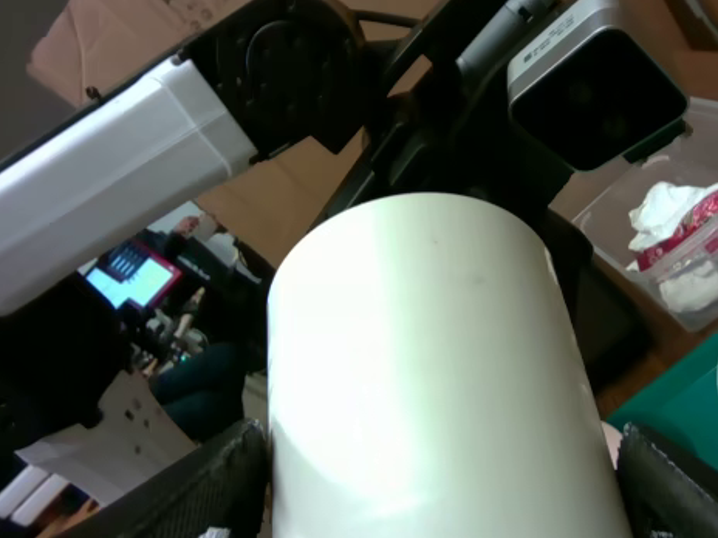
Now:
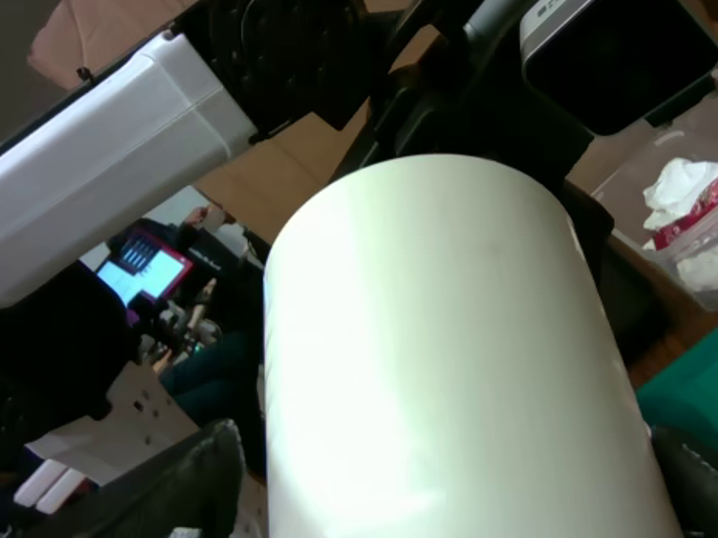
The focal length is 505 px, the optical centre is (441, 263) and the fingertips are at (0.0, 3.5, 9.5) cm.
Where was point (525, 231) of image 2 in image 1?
[501, 263]
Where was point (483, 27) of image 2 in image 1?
[475, 61]
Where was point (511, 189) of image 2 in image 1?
[494, 226]
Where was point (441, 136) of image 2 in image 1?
[433, 169]
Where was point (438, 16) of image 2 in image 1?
[432, 50]
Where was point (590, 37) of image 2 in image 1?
[570, 81]
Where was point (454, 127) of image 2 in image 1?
[445, 161]
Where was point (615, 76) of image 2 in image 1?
[592, 115]
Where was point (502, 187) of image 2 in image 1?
[486, 225]
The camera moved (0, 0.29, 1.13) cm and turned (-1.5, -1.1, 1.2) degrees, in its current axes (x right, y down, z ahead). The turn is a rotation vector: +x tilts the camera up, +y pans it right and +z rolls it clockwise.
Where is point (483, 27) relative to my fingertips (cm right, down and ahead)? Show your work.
Same point in image 1: (475, 61)
Lens distortion: small, but there's too little parallax to triangulate reliably
Depth by eye ≈ 20.1 cm
Right of the camera = (x − centre x) × depth / focal length = (483 − 441) × 20.1 / 505 = 1.7 cm
Down from the camera = (y − centre y) × depth / focal length = (27 − 263) × 20.1 / 505 = -9.4 cm
From the fingertips = (right, down, depth) − fingertips = (1.7, -9.4, 20.1) − (0.0, 3.5, 9.5) = (1.7, -12.9, 10.6) cm
Between the fingers? no
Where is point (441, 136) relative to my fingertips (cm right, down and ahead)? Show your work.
Same point in image 1: (433, 169)
Lens distortion: small
With the camera's turn undone = (433, 169) rotated by (1.5, 1.1, -1.2) degrees = (441, 155)
Disparity in y = 155 − 136 = 19 px
Pixels from centre = 155 − 263 = -108 px
Depth = (focal length × move down − pixels from centre × move ahead) / disparity = (505 × 0.29 − (-108) × 1.13) / 19 = (146.45 − (-122.04)) / 19 = 268.49 / 19 = 14.1 cm
Right of the camera = (x − centre x) × depth / focal length = (441 − 441) × 14.1 / 505 = 0.0 cm
Down from the camera = (y − centre y) × depth / focal length = (136 − 263) × 14.1 / 505 = -3.5 cm
From the fingertips = (right, down, depth) − fingertips = (0.0, -3.5, 14.1) − (0.0, 3.5, 9.5) = (0.0, -7.0, 4.6) cm
Between the fingers? no
